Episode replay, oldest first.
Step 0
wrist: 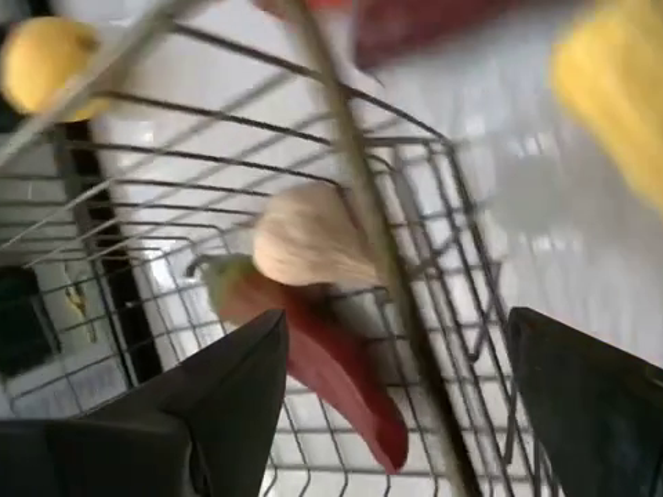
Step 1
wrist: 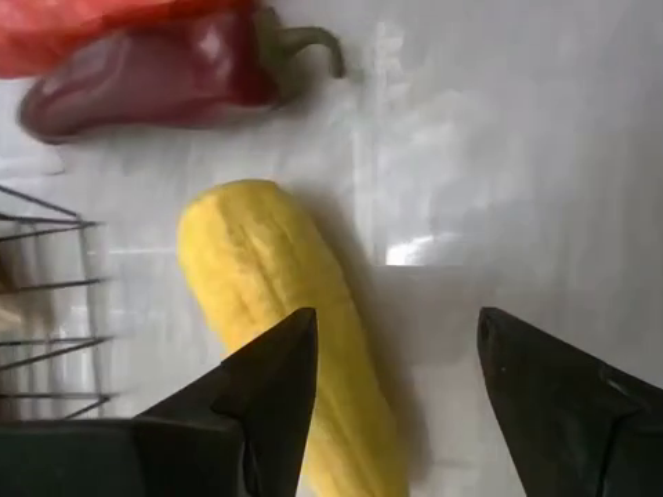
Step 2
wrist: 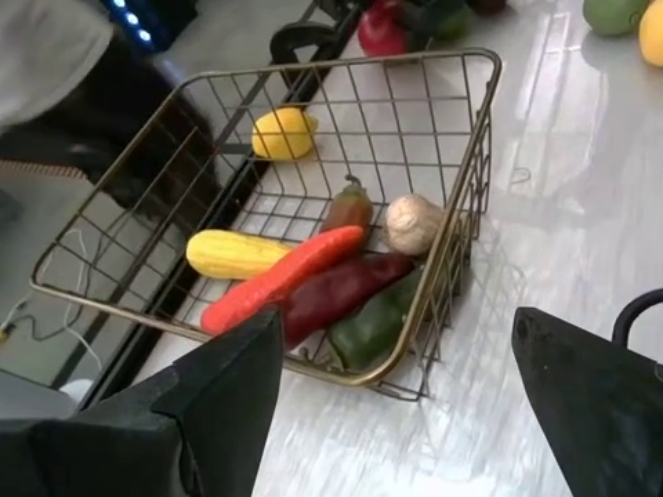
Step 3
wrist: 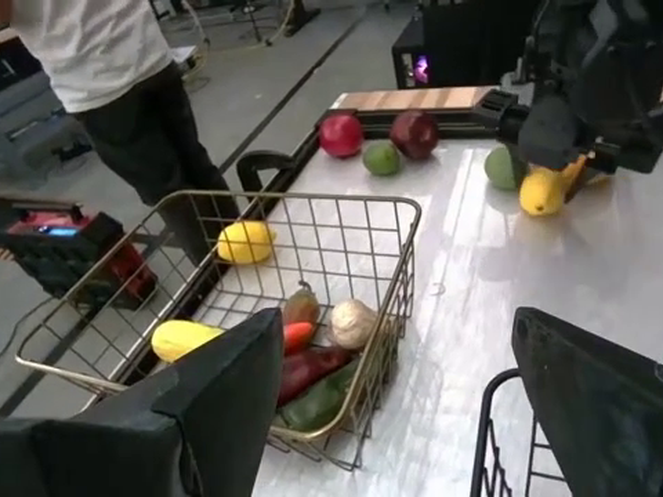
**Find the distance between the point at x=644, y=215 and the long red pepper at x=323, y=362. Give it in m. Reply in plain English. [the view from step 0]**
The Euclidean distance from the point at x=644, y=215 to the long red pepper at x=323, y=362 measures 0.14 meters.

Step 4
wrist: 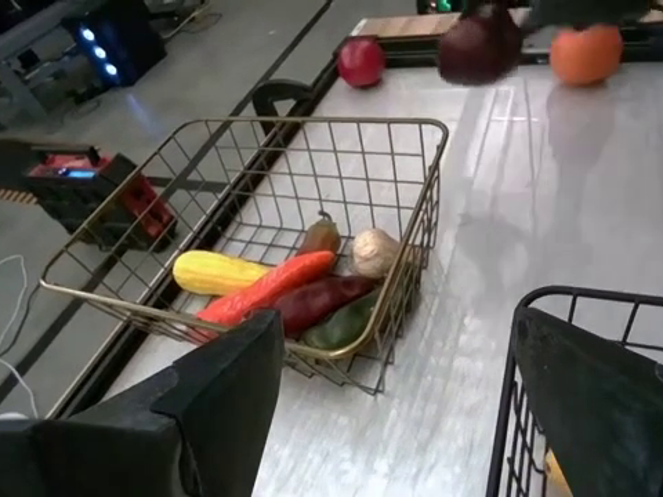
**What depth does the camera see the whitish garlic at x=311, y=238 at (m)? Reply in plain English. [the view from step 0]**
The whitish garlic at x=311, y=238 lies at roughly 0.19 meters from the camera.

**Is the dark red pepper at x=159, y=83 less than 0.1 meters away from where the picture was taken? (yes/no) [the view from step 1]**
no

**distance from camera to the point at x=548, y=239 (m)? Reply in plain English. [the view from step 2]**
Measured from the camera, the point at x=548, y=239 is 0.32 meters away.

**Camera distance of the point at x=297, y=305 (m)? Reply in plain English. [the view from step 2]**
The point at x=297, y=305 is at a depth of 0.29 meters.

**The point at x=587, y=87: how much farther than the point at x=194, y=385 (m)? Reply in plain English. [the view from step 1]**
The depth gap between the point at x=194, y=385 and the farther point at x=587, y=87 is 0.06 meters.

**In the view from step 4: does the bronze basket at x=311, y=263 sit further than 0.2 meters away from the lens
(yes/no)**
yes

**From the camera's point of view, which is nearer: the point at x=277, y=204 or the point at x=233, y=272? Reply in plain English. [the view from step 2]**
The point at x=277, y=204 and the point at x=233, y=272 differ in depth, and the closer of them is the point at x=233, y=272.

